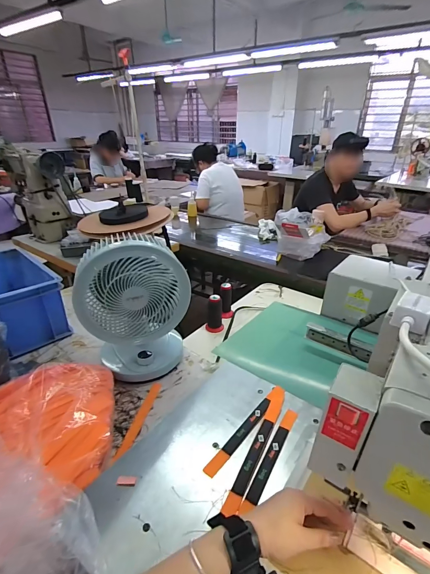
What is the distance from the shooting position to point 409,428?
0.24 metres

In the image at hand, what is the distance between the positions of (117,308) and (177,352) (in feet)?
0.70

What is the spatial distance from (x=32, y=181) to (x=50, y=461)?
1.37 metres

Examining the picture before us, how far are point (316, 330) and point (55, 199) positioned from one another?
1399 millimetres

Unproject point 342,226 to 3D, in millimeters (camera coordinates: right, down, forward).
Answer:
(784, -370, 1841)

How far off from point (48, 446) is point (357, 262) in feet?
2.74

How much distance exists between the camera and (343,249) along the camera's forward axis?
1.58 metres

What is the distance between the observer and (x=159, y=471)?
18.36 inches

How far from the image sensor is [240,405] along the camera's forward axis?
22.64 inches

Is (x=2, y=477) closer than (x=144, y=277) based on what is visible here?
Yes

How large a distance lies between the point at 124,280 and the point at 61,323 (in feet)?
1.20

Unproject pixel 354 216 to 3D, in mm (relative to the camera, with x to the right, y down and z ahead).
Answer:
(852, -425, 1828)

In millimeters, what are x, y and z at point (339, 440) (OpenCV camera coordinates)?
(126, 155, 294)

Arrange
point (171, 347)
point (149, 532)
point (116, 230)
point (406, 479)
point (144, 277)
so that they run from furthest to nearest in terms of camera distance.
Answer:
point (116, 230) > point (171, 347) > point (144, 277) > point (149, 532) > point (406, 479)

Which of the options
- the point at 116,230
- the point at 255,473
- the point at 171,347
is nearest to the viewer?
the point at 255,473

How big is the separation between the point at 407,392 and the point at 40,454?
52.8cm

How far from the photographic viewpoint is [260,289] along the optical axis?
1.26 metres

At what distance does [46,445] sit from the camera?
487 mm

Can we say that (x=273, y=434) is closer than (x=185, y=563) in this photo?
No

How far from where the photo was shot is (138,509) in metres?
0.42

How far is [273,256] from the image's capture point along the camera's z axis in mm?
1516

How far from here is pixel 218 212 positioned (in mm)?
2525

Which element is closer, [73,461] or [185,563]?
[185,563]
